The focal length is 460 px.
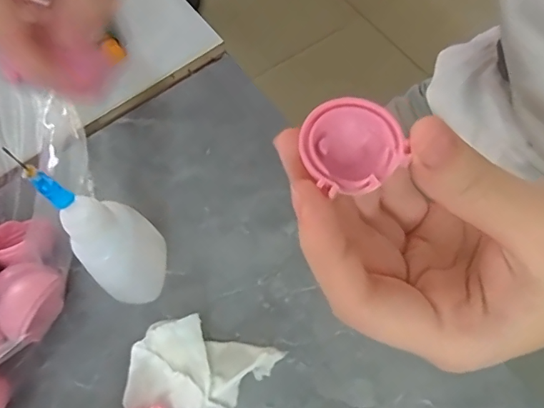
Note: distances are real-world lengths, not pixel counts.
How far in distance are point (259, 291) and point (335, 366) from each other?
0.045 m

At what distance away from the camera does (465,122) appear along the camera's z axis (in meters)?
0.373

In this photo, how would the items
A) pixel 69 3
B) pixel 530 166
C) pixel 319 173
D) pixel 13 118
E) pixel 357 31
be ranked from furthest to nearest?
pixel 357 31 → pixel 530 166 → pixel 13 118 → pixel 69 3 → pixel 319 173

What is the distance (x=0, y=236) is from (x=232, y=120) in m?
0.127

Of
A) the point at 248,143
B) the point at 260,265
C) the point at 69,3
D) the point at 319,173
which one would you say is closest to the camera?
the point at 319,173

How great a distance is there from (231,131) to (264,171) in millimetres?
31

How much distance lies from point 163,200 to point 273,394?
10.6 centimetres

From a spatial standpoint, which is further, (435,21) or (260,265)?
(435,21)

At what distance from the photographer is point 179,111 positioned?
0.259 metres

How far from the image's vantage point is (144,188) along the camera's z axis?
0.237 m

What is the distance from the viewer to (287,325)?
200mm

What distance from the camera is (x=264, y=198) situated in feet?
0.749

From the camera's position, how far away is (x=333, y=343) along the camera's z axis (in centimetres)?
19.5

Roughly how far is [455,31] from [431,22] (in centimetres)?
2.7

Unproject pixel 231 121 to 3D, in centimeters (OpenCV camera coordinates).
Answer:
(-2.2, -4.4, 25.0)

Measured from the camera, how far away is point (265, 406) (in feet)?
0.614

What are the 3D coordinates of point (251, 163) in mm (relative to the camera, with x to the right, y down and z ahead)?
(-11, -21, 237)

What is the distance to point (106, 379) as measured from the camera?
201 millimetres

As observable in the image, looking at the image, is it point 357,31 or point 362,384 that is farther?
point 357,31

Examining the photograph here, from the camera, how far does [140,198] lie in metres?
0.234

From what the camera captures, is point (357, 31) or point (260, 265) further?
point (357, 31)

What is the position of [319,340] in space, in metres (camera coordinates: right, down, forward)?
(0.020, 0.058, 0.196)

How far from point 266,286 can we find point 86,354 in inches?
3.37
